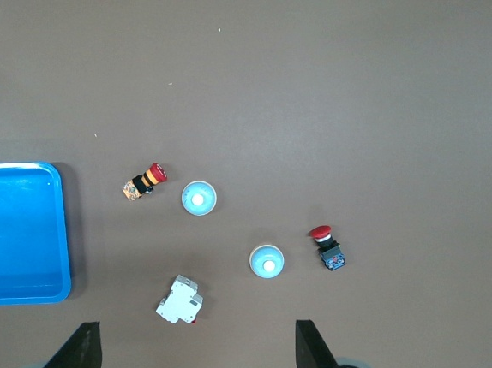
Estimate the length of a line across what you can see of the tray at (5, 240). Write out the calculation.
Actual size ≈ 26.1 cm
Edges: (2, 163), (7, 303)
Size in the image = √((7 − 2)² + (303 − 163)²) = 140 px
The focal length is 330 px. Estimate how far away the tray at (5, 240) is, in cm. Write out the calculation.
Distance from the camera = focal length × actual size ÷ size in the image = 330 × 26.1 ÷ 140 = 61.5 cm
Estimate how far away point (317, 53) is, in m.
0.583
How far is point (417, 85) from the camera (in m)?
0.586
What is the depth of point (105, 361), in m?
0.660
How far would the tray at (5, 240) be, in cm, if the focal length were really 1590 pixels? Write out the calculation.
Distance from the camera = focal length × actual size ÷ size in the image = 1590 × 26.1 ÷ 140 = 296.4 cm
